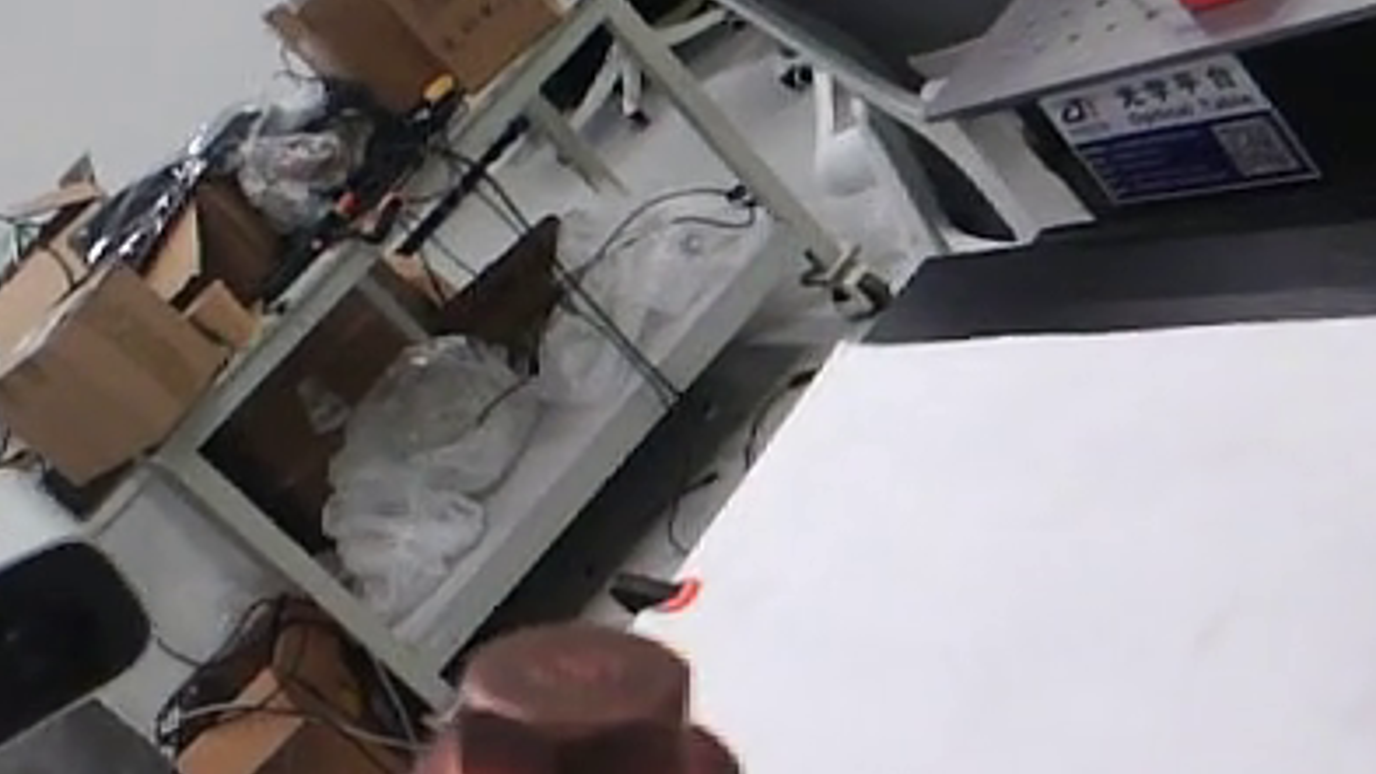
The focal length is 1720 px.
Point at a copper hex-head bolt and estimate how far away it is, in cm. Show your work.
Position in the image: (568, 765)
Opposite edges: (432, 747), (723, 747)
Apparent span = 723 - 432 = 291 px
Physical span ≈ 1.7 cm
Depth = focal length * physical span / apparent span = 1720 * 1.7 / 291 = 10.0 cm
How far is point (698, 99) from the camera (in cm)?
223.9
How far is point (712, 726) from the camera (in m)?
0.67
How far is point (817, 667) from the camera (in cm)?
65.6
